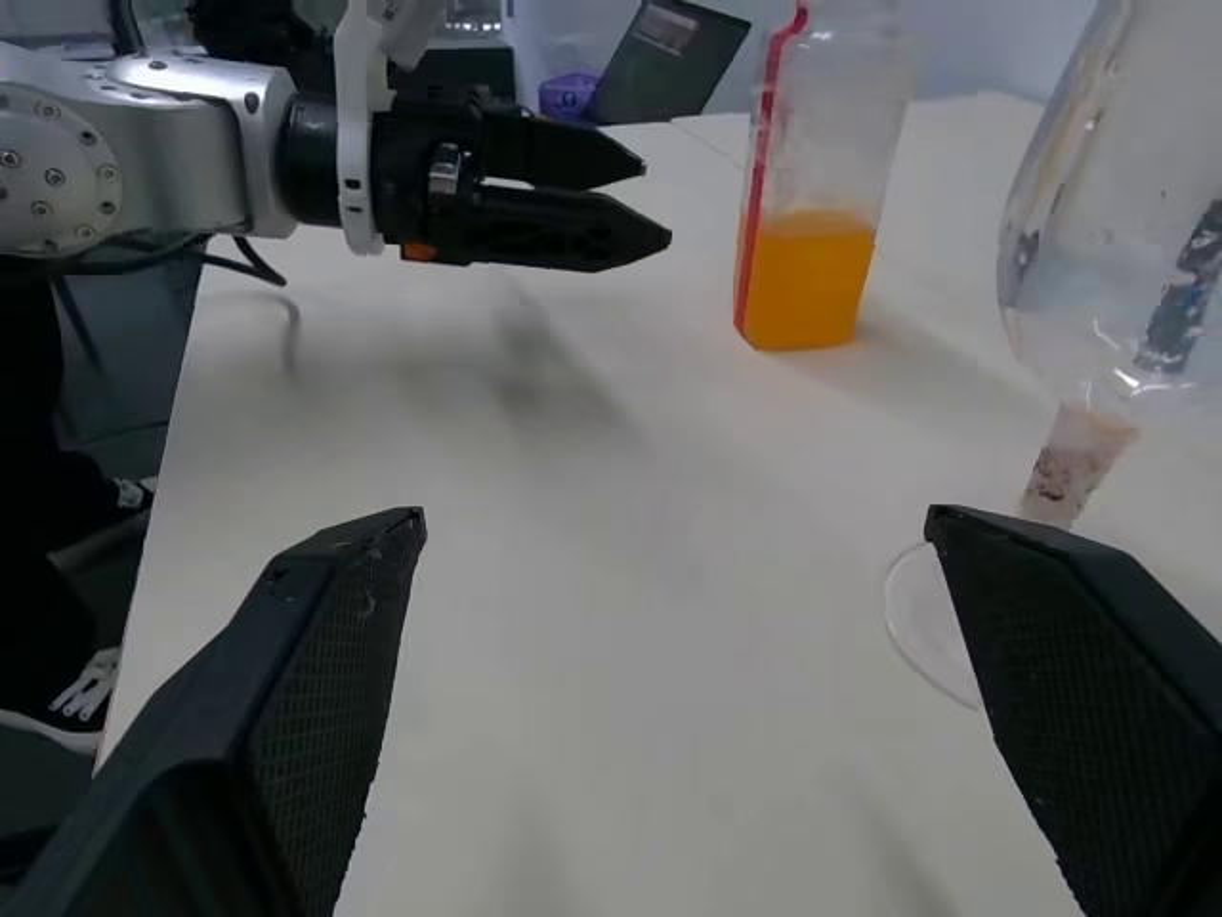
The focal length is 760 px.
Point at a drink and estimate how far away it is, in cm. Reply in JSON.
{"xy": [804, 272], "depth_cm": 34.4}
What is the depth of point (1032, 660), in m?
0.079
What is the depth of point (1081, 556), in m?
0.075
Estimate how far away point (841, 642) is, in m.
0.230
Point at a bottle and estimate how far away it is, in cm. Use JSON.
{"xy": [837, 65], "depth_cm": 29.1}
